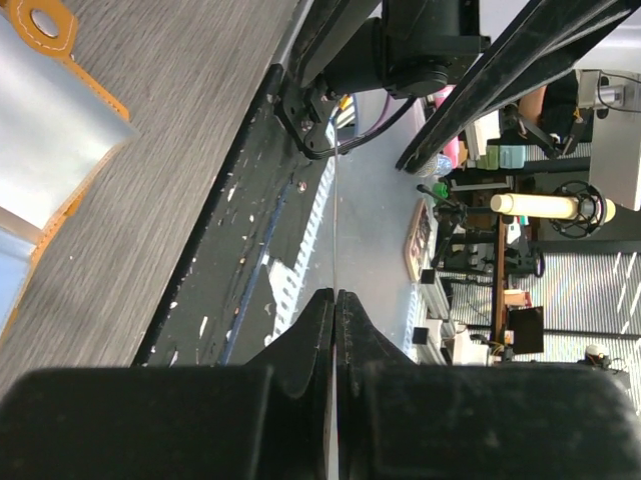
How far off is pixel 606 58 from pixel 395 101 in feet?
1.03

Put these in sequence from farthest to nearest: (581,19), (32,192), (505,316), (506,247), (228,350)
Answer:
(506,247) > (505,316) > (228,350) > (32,192) > (581,19)

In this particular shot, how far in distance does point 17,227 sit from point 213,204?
13.0 cm

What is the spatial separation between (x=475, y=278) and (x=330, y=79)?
10.137 feet

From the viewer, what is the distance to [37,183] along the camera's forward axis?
17.4 cm

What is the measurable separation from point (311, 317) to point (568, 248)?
457.3 centimetres

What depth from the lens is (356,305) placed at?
12.0 centimetres

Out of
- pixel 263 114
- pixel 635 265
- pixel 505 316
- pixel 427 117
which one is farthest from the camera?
pixel 635 265

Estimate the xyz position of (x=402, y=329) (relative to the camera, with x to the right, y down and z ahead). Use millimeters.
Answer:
(128, 139, 668)

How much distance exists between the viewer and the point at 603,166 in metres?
0.93

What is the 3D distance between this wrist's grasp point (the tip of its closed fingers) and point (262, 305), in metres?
0.19

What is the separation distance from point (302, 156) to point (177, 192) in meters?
0.15

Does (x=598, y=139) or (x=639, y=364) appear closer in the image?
(x=598, y=139)

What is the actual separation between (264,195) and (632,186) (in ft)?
2.78

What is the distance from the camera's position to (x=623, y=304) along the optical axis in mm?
3610

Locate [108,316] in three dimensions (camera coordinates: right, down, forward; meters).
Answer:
(-0.105, 0.038, 0.219)

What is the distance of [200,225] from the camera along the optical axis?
28.3cm

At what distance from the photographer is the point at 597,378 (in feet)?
0.11

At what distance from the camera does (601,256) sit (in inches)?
151.40

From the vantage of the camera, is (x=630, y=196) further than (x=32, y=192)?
Yes

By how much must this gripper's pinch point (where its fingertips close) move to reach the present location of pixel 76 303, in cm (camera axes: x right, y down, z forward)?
(-11.6, 1.1, 5.4)

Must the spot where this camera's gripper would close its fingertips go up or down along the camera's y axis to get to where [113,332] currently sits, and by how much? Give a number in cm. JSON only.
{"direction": "down", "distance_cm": 2.8}

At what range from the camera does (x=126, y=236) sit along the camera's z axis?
0.23 meters

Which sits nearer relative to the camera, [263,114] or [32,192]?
[32,192]

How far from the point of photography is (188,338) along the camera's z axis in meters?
0.27

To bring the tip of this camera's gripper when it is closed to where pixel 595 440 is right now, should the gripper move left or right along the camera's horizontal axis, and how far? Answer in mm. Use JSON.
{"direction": "right", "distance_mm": 16}

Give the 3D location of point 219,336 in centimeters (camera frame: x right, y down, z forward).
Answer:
(-6.7, 6.5, 29.2)
